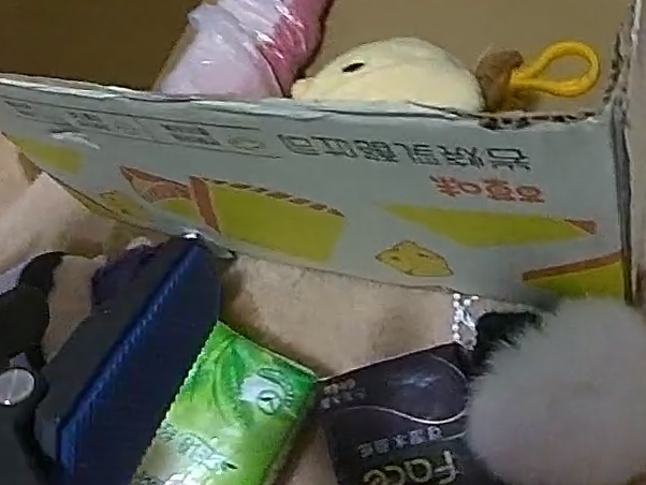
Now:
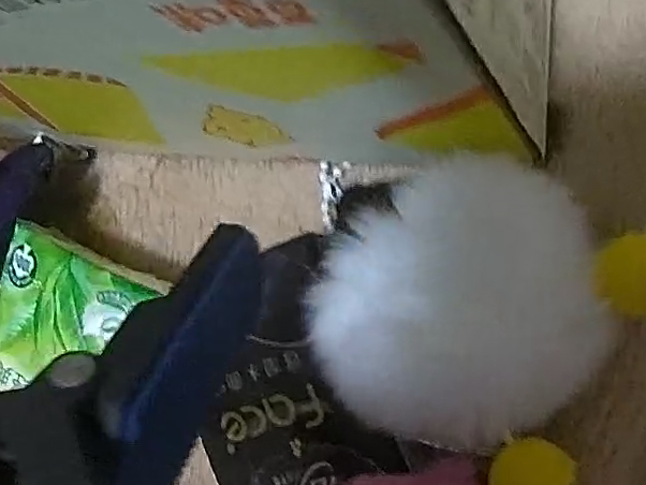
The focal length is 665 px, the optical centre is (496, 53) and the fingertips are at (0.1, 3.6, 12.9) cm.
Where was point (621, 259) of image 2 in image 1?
out of view
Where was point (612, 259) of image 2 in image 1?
out of view
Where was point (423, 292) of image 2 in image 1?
[561, 388]
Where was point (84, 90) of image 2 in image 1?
[294, 212]
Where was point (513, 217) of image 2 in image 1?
[623, 343]
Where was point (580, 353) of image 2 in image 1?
out of view
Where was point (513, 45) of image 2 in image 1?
[636, 227]
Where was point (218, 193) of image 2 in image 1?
[356, 305]
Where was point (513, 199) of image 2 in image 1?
[623, 330]
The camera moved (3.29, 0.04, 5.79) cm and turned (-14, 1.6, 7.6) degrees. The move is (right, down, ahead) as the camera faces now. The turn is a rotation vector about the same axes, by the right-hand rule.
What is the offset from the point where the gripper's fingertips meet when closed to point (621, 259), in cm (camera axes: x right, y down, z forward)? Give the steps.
Same point in image 1: out of view, so can't triangulate
Depth ≈ 11.9 cm
Right of the camera ≈ 2.3 cm
Down from the camera ≈ 3.9 cm
Offset = (right, down, depth) - fingertips = (2.3, 3.9, 11.9) - (0.1, 3.6, 12.9) = (2.2, 0.3, -1.0) cm
Between the fingers? maybe
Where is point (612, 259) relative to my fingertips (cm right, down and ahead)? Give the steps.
Same point in image 1: out of view, so can't triangulate
Depth ≈ 12.0 cm
Right of the camera ≈ 2.2 cm
Down from the camera ≈ 3.9 cm
Offset = (right, down, depth) - fingertips = (2.2, 3.9, 12.0) - (0.1, 3.6, 12.9) = (2.1, 0.3, -0.9) cm
Between the fingers? maybe
